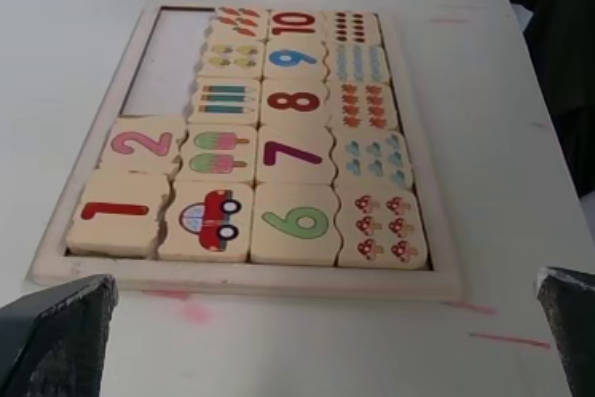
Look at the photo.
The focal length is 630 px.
> Is the 0.01 m opening of the gripper too small for the small tile?
Yep
> In camera terms, the target is the small tile at pixel (292, 220): what left/right, up/down and forward/back move should the puzzle board at pixel (286, 176) make to get there? Measure in metres.
right by 0.002, down by 0.016, back by 0.017
